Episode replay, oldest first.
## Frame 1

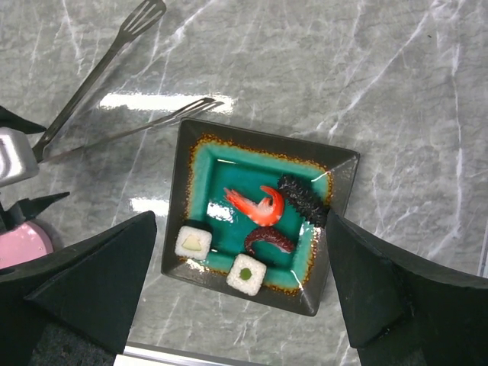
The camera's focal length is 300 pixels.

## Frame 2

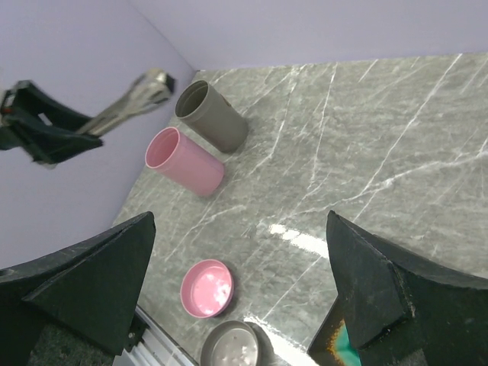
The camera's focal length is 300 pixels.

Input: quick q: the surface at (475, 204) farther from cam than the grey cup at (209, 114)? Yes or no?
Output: No
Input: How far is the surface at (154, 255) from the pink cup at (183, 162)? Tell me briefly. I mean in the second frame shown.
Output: Roughly 28 cm in a straight line.
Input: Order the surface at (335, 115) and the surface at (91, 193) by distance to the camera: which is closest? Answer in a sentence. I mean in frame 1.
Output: The closer one is the surface at (335, 115).
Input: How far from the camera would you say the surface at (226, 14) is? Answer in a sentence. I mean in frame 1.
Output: It's 35 cm away.
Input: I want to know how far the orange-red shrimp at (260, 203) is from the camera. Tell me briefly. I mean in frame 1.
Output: Maybe 36 cm.
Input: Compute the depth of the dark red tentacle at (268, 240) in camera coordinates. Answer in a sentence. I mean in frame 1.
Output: The camera is 36 cm from the dark red tentacle at (268, 240).
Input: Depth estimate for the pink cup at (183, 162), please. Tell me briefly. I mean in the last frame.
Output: About 64 cm from the camera.
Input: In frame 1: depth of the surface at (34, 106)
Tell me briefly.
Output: Somewhere near 41 cm.
